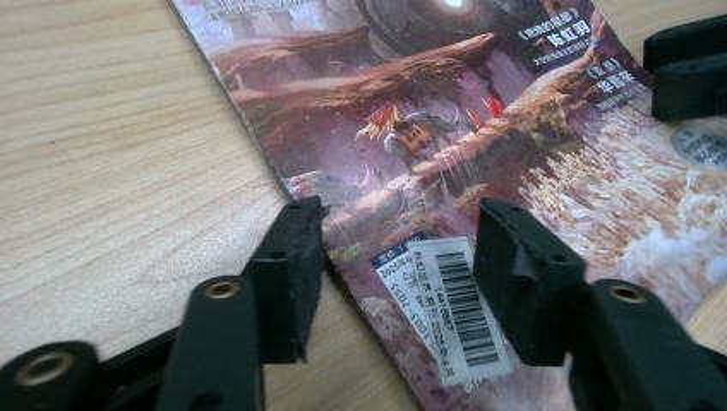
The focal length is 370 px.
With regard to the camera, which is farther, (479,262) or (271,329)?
(479,262)

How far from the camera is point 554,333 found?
0.235 feet

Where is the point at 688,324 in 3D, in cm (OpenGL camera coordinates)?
(10.8, -3.9, -12.3)

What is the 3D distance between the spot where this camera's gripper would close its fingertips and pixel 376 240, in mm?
8

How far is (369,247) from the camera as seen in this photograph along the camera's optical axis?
0.12m

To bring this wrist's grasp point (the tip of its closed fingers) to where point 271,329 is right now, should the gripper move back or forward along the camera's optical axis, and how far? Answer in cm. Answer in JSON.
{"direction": "back", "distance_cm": 4.3}

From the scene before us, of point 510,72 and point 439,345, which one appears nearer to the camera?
point 439,345

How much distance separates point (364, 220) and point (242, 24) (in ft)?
0.34

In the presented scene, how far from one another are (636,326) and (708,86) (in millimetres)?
148

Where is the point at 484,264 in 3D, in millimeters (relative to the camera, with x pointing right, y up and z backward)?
(30, -14, -92)

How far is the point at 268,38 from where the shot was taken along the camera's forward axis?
152 mm

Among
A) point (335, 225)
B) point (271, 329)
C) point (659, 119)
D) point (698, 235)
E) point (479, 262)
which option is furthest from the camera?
point (659, 119)

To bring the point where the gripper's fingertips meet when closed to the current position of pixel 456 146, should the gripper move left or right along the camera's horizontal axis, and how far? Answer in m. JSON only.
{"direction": "right", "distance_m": 0.025}

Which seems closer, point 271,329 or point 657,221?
point 271,329

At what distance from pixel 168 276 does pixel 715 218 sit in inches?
7.74

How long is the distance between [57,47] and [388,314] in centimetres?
15.2

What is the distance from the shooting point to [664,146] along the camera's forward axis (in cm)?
16.0

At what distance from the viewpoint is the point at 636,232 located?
0.14 m

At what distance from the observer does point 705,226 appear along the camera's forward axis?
14.2 cm

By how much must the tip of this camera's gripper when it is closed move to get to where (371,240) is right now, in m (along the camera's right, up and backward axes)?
(-0.007, -0.003, -0.003)

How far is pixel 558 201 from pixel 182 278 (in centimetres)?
12.9

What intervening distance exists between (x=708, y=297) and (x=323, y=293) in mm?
134

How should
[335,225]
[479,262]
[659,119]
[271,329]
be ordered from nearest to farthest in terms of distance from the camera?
[271,329], [479,262], [335,225], [659,119]

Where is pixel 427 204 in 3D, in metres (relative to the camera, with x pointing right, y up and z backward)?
(0.022, 0.001, -0.127)

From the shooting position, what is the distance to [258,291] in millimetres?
69

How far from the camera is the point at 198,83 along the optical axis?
0.459 ft

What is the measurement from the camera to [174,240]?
10.9 centimetres
